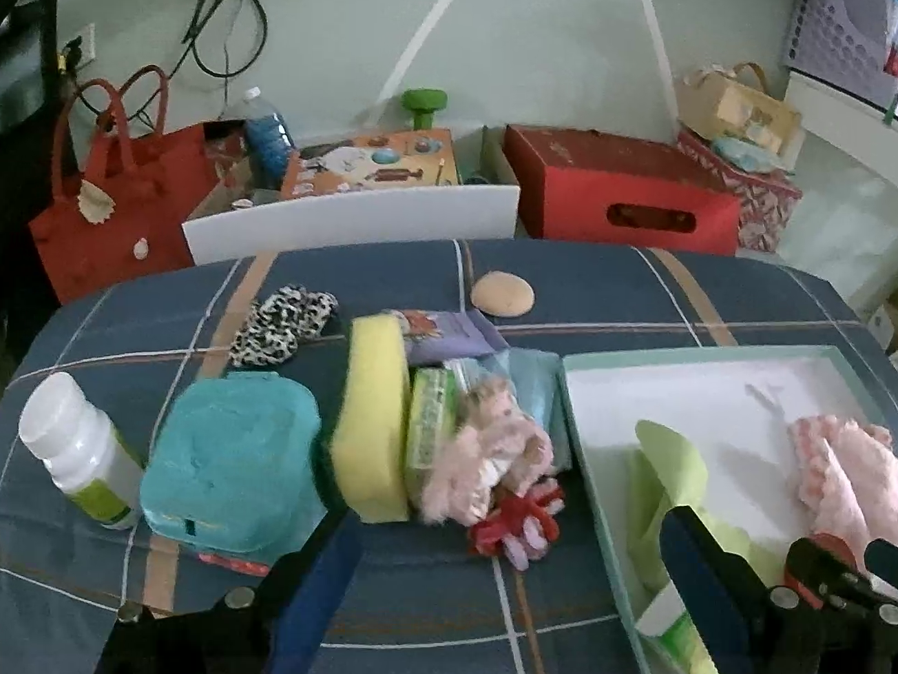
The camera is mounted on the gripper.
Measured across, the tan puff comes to 5.2 cm.
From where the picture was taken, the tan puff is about 33.3 cm away.
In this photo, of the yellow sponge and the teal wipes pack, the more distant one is the yellow sponge.
